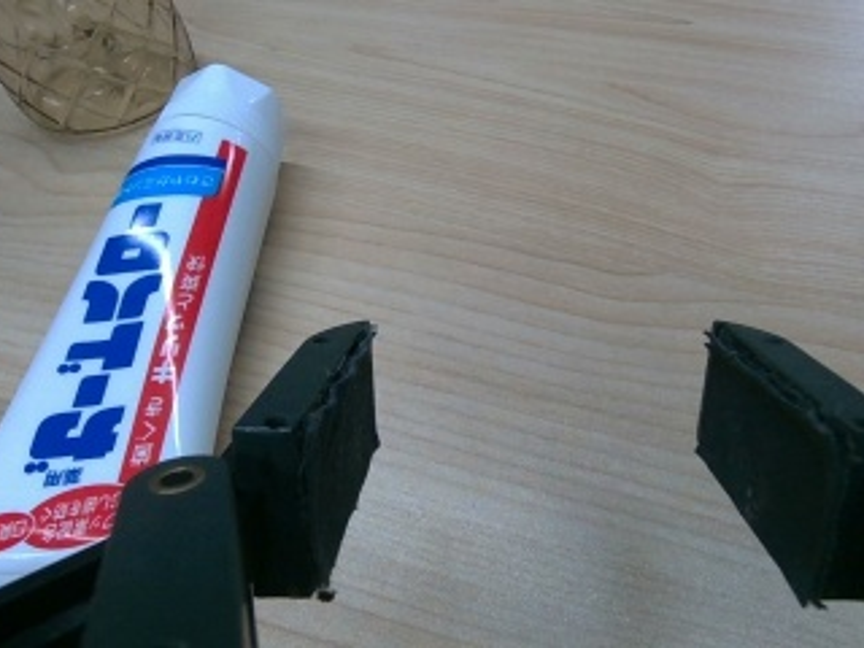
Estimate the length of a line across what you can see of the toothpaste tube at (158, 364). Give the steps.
Physical size ~ 4.7 cm
Opposite edges: (58, 313), (221, 397)
Apparent size = sqrt((221 - 58)**2 + (397 - 313)**2) = 183 px
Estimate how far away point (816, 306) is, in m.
0.172
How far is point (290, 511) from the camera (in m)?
0.069
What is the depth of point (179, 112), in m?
0.176
